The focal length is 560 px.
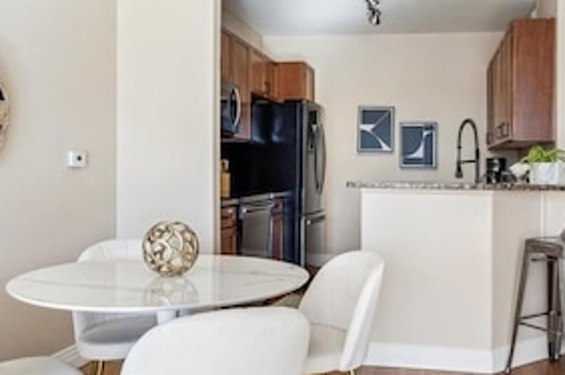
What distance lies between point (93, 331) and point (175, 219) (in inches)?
45.4

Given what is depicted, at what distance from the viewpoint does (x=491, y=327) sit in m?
2.97

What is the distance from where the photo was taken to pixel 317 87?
20.2 ft

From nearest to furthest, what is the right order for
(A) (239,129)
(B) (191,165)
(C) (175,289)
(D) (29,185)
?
1. (C) (175,289)
2. (D) (29,185)
3. (B) (191,165)
4. (A) (239,129)

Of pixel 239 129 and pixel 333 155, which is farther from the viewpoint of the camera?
pixel 333 155

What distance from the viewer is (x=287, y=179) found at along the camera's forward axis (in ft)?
16.7

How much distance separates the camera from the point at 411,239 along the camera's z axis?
309cm

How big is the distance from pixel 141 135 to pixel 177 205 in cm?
48

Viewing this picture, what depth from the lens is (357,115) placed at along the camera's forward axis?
19.8 ft

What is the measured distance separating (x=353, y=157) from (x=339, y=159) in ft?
0.51

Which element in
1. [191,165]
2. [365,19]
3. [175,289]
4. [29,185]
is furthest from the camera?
[365,19]

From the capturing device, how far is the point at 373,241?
317 cm

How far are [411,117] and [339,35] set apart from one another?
3.88 ft

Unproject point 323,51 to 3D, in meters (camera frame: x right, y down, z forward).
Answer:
(0.48, -1.48, 6.13)

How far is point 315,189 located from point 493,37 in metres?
2.50

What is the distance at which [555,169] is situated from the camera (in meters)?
3.42

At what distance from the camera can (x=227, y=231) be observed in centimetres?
385

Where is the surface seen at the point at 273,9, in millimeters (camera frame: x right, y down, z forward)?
(-51, -1642, 5244)

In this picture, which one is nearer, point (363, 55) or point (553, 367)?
point (553, 367)

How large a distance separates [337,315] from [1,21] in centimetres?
199

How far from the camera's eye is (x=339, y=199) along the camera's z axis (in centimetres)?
607

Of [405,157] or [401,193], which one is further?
[405,157]

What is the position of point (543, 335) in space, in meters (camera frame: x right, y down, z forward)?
(1.59, 0.90, 3.24)
